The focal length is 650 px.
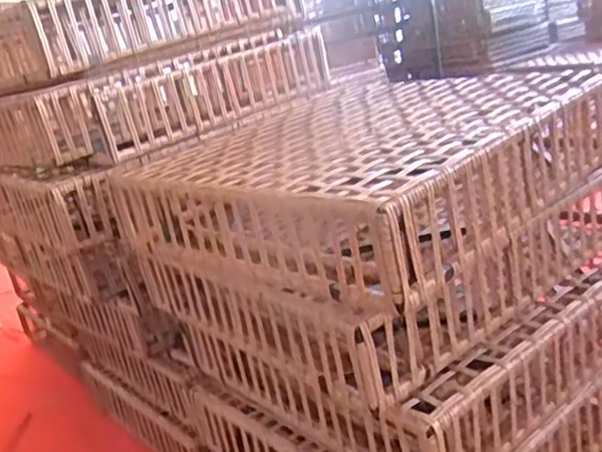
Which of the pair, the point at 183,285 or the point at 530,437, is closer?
the point at 530,437

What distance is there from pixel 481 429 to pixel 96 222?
0.778 metres

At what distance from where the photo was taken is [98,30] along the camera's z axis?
1.185 metres

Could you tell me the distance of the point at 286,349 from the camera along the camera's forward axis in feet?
3.060

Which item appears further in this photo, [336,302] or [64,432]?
[64,432]

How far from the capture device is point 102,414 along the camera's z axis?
5.781ft

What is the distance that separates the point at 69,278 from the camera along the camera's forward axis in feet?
4.566

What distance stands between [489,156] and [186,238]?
45.8 cm

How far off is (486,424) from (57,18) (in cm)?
95.2

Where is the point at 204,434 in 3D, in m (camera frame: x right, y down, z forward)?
(-0.197, 0.424, 1.322)

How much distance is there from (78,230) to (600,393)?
0.983m

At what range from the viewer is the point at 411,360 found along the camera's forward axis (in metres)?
0.857

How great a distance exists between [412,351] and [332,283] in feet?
0.521

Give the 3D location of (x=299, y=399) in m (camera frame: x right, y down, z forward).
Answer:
(-0.003, 0.279, 1.052)

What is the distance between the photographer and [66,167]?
1.177 meters

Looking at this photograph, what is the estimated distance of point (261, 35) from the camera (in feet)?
4.818

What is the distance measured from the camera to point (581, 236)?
116.0cm

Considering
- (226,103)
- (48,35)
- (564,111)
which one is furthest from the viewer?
(226,103)

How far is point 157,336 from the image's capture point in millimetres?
1430

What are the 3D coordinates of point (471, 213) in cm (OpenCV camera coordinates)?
(21.4, -1.6, 82.7)

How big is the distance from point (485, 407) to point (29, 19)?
37.42 inches

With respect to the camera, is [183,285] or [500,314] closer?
[500,314]

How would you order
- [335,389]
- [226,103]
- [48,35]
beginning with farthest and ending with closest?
1. [226,103]
2. [48,35]
3. [335,389]
